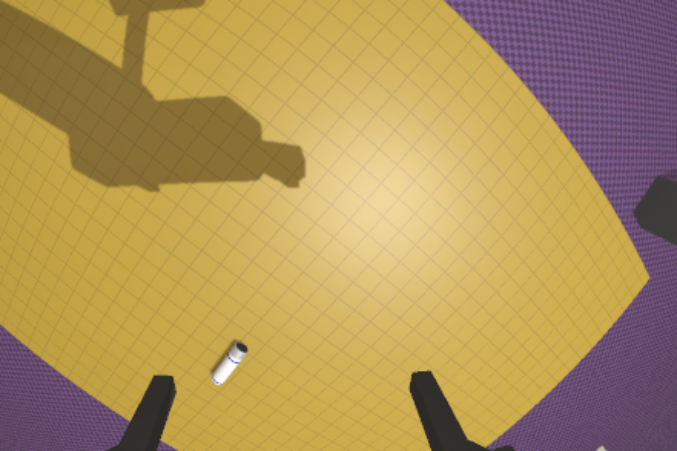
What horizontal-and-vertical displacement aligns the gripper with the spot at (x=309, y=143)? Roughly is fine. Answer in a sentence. To center the spot at (x=309, y=143) on the tool axis, the gripper moves 1 cm right and 7 cm up.
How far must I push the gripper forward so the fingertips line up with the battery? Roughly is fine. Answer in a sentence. The approach depth from the fingertips to the battery is about 18 cm.
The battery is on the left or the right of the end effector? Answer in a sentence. Aligning the TCP with the battery requires a shift to the left.
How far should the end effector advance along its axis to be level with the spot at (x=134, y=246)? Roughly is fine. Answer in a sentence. Moving straight along its axis, the tool tip reaches the level of the spot at (x=134, y=246) after 20 cm.
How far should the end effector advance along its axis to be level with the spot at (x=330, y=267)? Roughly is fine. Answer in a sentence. The spot at (x=330, y=267) lies ahead of the gripper tips, along the gripper axis, by 20 cm.
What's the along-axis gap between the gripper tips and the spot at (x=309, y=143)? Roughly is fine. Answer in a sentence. Looking down the gripper's axis, the fingertips are behind the spot at (x=309, y=143) by 20 cm.
